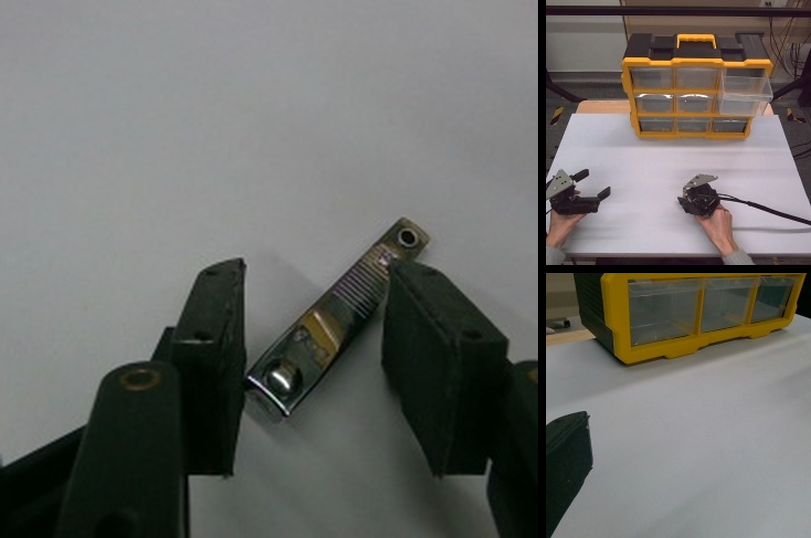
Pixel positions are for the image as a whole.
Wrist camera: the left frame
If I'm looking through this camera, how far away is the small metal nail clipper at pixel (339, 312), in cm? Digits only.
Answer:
9.6
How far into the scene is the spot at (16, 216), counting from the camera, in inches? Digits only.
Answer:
5.3
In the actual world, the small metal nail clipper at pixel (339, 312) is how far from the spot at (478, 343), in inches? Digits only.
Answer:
1.3
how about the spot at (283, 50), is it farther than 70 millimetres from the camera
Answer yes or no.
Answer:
yes
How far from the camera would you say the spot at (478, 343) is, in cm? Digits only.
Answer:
6.6
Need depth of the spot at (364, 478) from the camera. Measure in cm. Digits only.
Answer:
9.9
